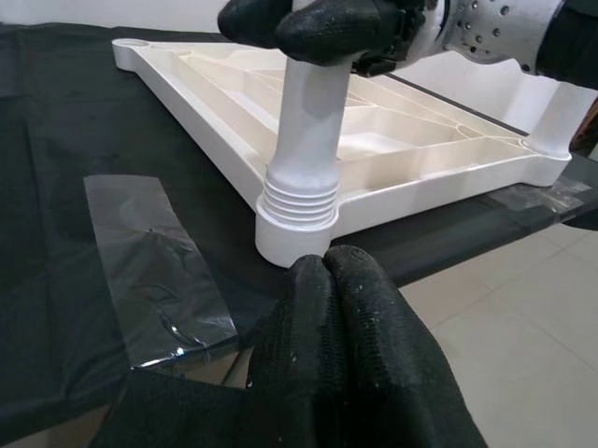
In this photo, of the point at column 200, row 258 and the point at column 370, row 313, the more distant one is the point at column 200, row 258.
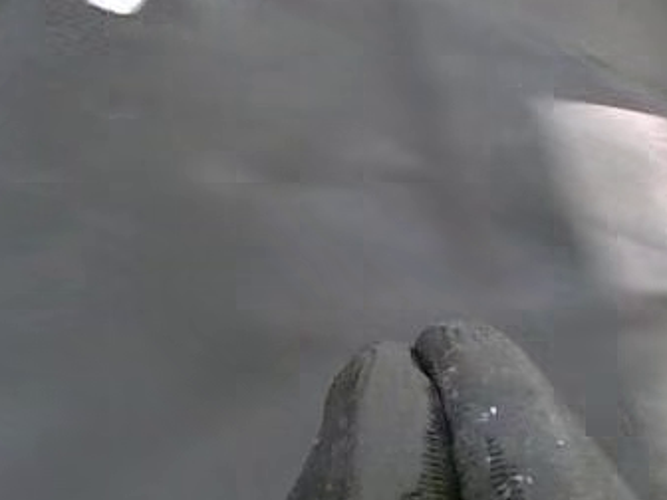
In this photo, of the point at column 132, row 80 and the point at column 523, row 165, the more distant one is the point at column 132, row 80.
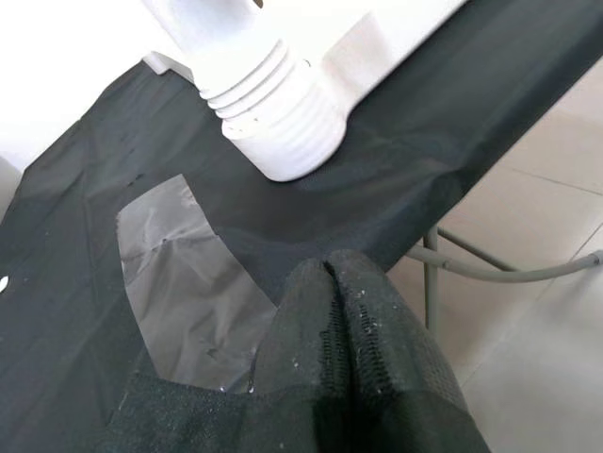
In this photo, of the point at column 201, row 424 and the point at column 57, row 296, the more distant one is the point at column 57, row 296.
